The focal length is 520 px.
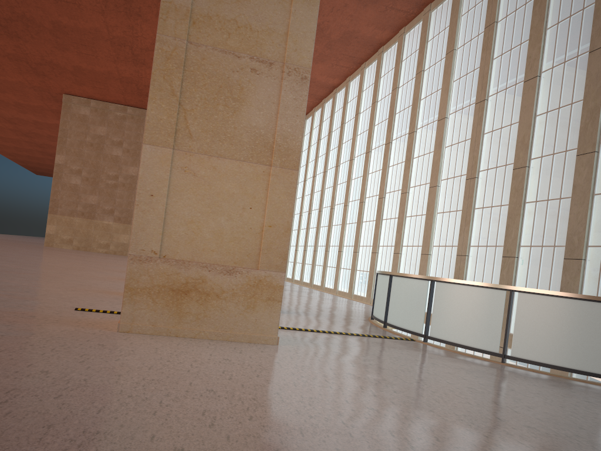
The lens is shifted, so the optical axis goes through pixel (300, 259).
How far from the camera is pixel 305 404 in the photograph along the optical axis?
6244 mm

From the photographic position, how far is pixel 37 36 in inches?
1666

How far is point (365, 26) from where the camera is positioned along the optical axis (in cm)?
3346

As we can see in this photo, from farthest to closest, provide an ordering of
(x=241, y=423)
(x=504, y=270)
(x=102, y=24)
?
(x=102, y=24) → (x=504, y=270) → (x=241, y=423)

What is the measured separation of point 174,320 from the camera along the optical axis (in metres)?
9.87

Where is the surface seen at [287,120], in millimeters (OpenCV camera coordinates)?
(-263, -2778, 10349)

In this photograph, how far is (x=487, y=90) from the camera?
23135 millimetres

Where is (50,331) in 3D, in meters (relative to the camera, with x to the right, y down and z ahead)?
(-4.25, 1.22, 8.85)

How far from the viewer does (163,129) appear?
383 inches

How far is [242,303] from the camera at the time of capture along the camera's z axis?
10206mm

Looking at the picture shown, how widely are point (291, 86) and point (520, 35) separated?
1564 cm

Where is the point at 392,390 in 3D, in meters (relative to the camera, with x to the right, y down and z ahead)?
(1.34, 1.92, 7.59)

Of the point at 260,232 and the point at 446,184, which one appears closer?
the point at 260,232

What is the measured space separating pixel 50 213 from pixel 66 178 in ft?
14.1

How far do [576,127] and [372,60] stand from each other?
22560mm

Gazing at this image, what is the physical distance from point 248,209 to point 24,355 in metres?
4.80

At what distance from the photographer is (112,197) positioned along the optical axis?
2376 inches

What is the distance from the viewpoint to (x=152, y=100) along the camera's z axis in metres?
9.67

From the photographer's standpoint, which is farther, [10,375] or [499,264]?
[499,264]

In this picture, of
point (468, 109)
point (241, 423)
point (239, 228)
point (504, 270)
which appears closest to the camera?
point (241, 423)

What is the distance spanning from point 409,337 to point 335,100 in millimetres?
35027

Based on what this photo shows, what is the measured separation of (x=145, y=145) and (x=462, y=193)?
58.9 ft
